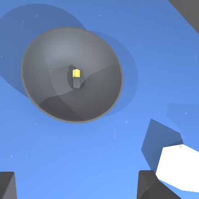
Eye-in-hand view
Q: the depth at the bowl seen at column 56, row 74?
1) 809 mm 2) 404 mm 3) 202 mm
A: 2)
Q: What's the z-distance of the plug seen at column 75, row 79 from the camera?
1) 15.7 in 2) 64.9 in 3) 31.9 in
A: 1)
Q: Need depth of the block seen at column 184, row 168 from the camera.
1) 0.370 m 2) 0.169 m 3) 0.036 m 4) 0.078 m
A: 1)
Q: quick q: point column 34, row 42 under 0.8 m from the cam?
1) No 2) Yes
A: 2)
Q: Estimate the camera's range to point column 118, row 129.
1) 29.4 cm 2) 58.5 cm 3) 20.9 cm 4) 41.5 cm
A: 4)
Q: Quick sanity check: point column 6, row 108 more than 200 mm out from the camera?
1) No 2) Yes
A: 2)
